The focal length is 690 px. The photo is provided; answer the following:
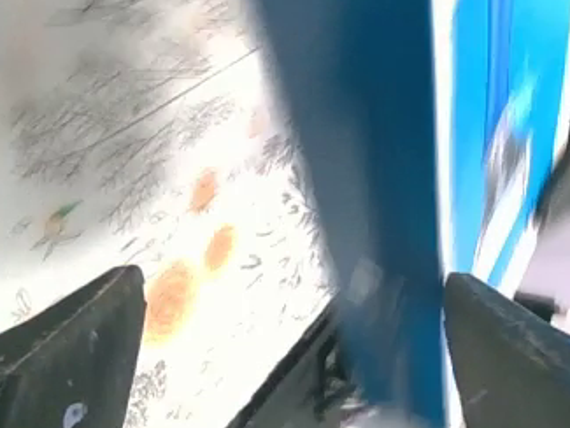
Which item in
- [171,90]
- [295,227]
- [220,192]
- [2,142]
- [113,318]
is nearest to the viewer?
[113,318]

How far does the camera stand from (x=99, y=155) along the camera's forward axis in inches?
9.89

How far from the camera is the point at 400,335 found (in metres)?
0.179

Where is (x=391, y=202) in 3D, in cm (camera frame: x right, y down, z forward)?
(2.3, -0.2, 14.5)

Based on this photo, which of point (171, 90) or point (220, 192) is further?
point (220, 192)

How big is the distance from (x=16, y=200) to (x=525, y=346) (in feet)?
0.571

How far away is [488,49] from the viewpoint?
15.2 centimetres

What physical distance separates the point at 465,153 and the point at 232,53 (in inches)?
7.02

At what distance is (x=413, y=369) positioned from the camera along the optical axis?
7.31 inches

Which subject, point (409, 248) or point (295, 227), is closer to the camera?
point (409, 248)

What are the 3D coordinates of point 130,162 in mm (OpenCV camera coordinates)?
(-60, -20, 268)

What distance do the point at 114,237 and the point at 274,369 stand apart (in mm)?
200

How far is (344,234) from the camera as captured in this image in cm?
16.1

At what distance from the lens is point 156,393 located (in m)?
0.322

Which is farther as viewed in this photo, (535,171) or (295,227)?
(295,227)

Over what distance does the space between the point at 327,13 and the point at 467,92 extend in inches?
1.80

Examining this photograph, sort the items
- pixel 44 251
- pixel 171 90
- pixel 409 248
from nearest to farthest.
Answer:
pixel 409 248, pixel 44 251, pixel 171 90

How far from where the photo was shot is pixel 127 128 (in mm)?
261

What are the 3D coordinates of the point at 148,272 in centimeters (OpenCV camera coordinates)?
(-5.8, 2.5, 29.4)

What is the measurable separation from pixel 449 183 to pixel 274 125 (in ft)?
0.733

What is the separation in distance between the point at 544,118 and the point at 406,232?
91 mm

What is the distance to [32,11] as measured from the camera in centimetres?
21.0

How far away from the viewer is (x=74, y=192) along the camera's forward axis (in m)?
0.244
